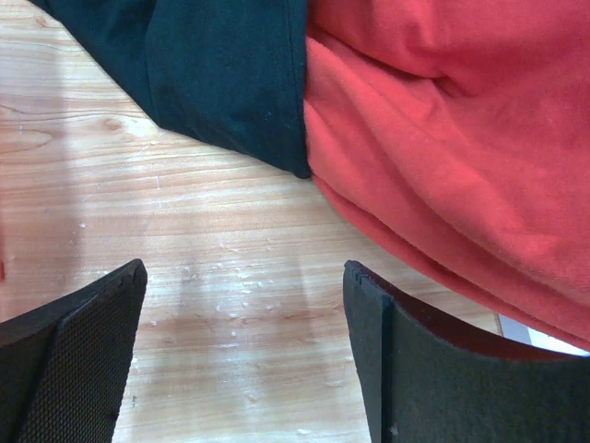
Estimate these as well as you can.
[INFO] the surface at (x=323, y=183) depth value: 0.19 metres.
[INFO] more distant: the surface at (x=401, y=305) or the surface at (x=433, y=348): The surface at (x=401, y=305).
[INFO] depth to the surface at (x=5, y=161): 0.19 metres.
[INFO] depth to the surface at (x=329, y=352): 0.19 metres.
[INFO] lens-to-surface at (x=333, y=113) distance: 0.16 metres.
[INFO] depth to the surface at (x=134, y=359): 0.17 metres.
